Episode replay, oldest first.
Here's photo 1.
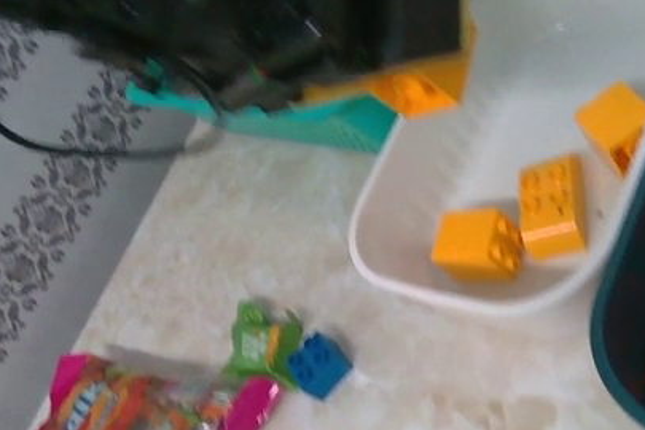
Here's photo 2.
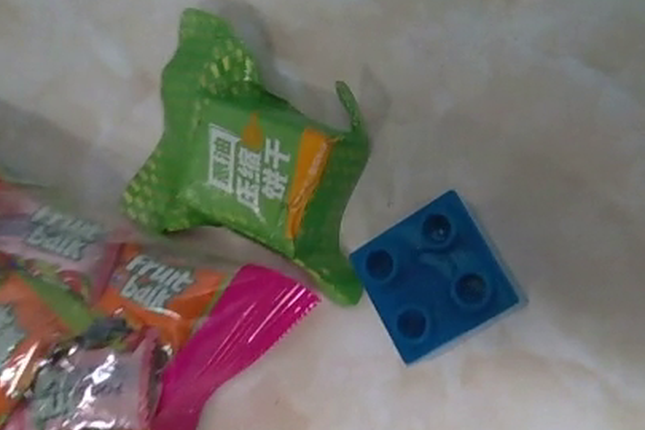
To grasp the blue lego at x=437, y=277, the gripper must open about 3 cm.
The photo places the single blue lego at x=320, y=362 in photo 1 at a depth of 40 cm.
